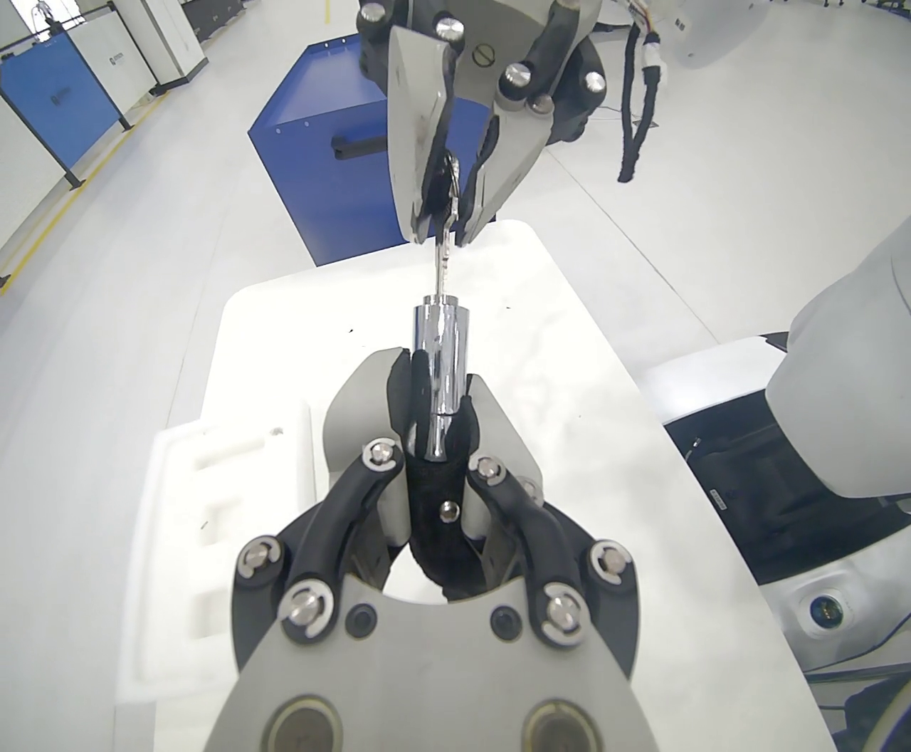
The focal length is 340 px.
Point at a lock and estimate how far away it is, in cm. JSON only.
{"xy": [438, 334], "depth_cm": 11.2}
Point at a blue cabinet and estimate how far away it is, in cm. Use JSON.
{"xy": [320, 185], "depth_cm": 61.3}
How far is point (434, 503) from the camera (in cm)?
10.1
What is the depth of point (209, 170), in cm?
252.5
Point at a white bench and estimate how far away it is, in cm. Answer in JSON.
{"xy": [569, 370], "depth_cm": 45.2}
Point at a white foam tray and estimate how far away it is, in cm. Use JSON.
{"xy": [213, 456], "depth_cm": 42.4}
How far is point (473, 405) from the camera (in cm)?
10.6
